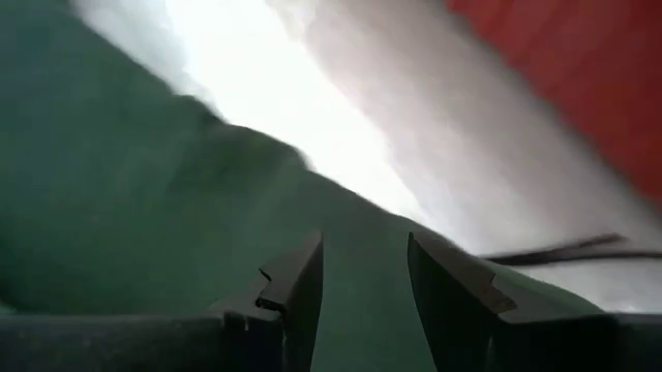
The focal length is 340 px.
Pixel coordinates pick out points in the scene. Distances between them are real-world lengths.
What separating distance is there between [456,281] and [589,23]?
21.0 cm

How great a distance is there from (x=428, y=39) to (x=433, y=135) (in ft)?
0.297

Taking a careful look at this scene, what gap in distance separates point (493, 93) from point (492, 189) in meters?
0.082

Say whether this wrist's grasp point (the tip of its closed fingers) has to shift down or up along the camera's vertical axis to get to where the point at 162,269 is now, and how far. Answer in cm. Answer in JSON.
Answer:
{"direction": "down", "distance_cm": 3.5}

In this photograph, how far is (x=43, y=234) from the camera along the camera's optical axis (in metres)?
0.223

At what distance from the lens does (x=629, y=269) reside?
0.768ft

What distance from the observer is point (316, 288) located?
86 millimetres

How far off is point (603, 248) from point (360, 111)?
204 mm

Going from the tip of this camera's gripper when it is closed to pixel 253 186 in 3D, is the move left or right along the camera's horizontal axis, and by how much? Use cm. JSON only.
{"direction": "left", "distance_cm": 6.5}

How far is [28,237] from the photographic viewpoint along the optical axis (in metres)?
0.222

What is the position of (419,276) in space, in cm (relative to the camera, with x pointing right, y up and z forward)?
(2.5, -2.5, 9.3)

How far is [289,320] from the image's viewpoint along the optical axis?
0.059 m

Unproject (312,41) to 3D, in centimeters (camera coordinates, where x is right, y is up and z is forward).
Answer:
(-1.6, 12.6, 28.9)

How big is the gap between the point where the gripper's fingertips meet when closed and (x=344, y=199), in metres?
0.121

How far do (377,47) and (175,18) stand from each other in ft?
0.596

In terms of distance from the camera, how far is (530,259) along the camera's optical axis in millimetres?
236

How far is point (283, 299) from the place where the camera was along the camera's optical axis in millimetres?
62

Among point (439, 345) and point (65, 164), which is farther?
point (65, 164)

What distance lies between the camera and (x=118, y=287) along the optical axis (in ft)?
0.704

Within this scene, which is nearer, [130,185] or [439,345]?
[439,345]

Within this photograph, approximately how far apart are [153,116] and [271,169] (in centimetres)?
8.9

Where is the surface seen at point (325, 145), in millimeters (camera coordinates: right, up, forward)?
(-5, 33, 261)

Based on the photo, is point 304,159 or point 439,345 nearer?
point 439,345

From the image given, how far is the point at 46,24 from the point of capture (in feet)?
0.816

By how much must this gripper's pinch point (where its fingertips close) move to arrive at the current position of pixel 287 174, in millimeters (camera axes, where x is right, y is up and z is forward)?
(-42, 28, 126)
